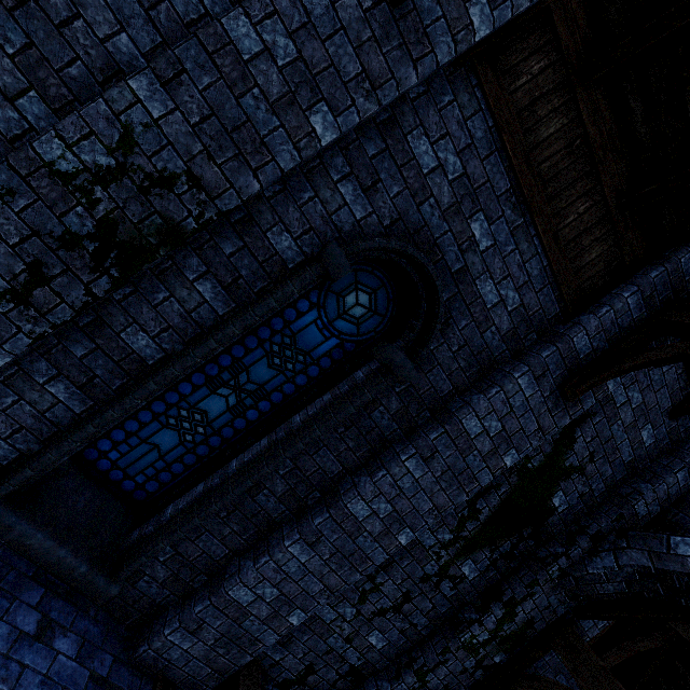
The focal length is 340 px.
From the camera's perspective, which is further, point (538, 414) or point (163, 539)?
point (538, 414)

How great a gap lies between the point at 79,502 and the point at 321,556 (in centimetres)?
247

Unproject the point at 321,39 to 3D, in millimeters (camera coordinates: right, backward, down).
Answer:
(-166, -2469, -2187)

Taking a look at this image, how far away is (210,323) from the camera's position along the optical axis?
10.1 feet

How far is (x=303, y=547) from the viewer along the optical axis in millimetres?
3592

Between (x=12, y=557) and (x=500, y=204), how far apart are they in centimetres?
567

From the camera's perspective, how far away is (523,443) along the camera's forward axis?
3922mm

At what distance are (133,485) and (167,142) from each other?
3406mm

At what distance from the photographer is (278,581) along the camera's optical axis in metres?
3.63

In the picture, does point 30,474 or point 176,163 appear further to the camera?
point 30,474

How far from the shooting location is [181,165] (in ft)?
8.11

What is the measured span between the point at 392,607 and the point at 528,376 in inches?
137

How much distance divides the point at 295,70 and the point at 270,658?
20.2 feet

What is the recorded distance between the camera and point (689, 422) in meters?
4.94

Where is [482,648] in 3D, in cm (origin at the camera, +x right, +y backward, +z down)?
(188, -473, 416)

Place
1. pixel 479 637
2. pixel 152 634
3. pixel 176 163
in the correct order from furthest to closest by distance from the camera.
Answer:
pixel 479 637 > pixel 152 634 > pixel 176 163

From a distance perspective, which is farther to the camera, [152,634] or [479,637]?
[479,637]

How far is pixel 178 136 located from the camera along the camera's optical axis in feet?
7.95

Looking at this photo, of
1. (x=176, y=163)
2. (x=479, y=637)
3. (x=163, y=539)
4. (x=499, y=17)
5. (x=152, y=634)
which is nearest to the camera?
(x=176, y=163)

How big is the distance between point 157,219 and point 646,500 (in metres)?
6.64

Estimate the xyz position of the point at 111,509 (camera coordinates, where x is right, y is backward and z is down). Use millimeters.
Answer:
(-2435, -3600, 1715)

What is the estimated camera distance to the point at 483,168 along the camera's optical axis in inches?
129

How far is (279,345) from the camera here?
3725mm
